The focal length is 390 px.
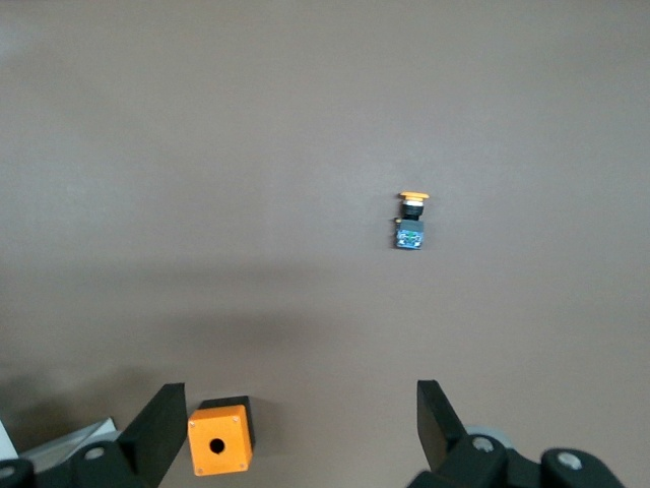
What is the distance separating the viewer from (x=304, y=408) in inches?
23.00

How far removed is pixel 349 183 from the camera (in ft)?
1.843

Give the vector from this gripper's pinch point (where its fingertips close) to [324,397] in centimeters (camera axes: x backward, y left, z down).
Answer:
(-41.9, -0.7, 16.5)

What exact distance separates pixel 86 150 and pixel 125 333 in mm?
274

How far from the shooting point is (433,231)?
564 mm

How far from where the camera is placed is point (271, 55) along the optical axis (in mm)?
552

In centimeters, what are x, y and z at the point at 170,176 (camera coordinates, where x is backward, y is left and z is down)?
(-56.6, 22.7, -10.0)

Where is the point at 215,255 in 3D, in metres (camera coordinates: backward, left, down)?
(-0.572, 0.162, 0.015)

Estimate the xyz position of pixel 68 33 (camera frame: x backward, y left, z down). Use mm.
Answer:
(-555, 369, -303)

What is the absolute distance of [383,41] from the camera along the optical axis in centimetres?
54.8

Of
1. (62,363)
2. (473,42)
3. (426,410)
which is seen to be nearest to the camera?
(426,410)

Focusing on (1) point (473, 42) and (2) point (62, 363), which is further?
(2) point (62, 363)

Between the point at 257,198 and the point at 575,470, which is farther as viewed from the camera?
the point at 257,198

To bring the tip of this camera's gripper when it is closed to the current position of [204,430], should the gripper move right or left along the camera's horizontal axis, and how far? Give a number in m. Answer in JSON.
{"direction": "left", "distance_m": 0.154}

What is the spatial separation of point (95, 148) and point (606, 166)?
73.3cm

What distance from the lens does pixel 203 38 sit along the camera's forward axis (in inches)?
21.74

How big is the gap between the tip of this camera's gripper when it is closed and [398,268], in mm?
421

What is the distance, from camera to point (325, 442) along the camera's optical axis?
0.587 meters

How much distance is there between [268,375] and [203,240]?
0.221m

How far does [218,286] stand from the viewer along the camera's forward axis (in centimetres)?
57.5

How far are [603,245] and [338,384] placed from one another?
17.07 inches

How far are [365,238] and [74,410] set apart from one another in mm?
509

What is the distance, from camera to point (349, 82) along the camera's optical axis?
552 millimetres

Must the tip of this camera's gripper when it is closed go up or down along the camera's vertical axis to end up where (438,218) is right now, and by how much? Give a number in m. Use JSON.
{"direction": "up", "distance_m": 0.099}

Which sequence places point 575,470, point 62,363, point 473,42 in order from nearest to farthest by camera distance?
point 575,470
point 473,42
point 62,363

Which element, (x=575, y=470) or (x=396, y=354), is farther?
(x=396, y=354)

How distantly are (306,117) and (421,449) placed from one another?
1.699 feet
